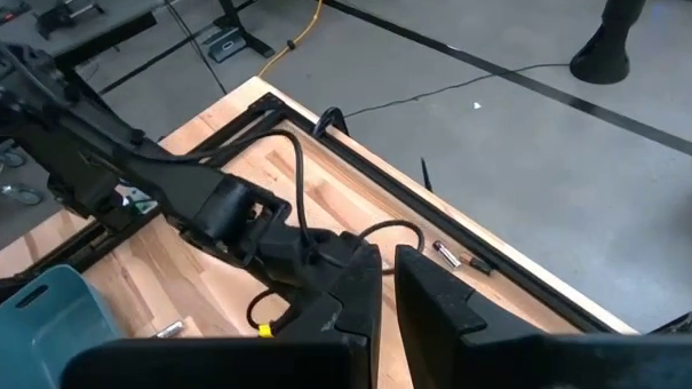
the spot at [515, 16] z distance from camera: 228 cm.
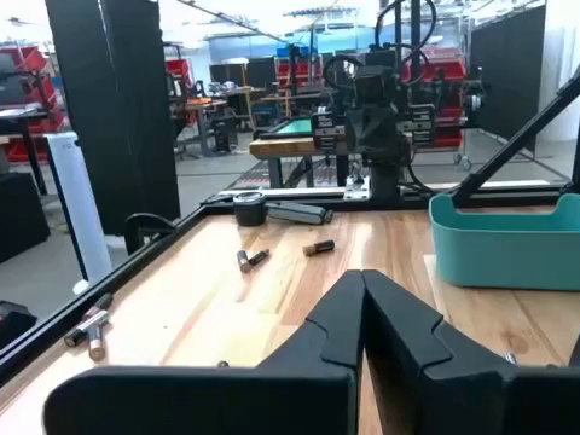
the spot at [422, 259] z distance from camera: 53 cm.
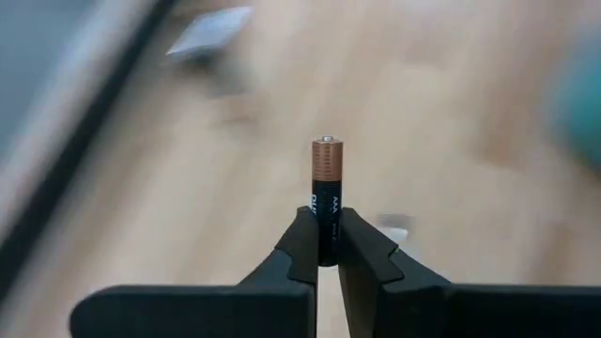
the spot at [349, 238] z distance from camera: 8 cm.
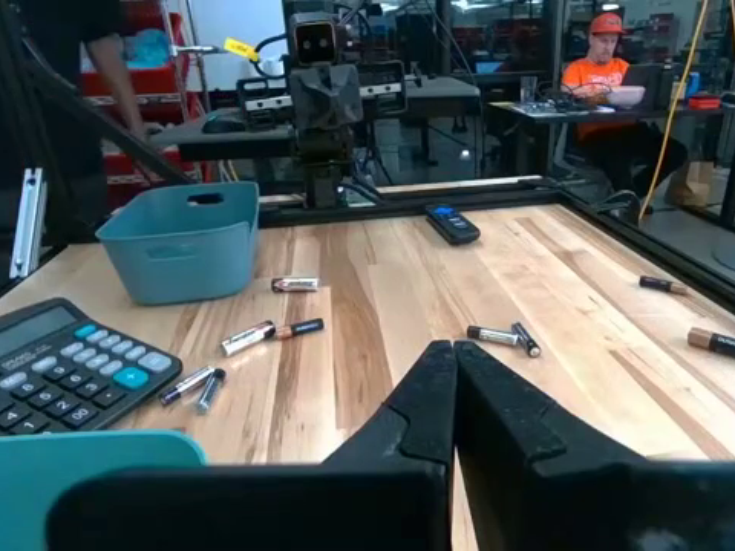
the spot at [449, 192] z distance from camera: 82 cm.
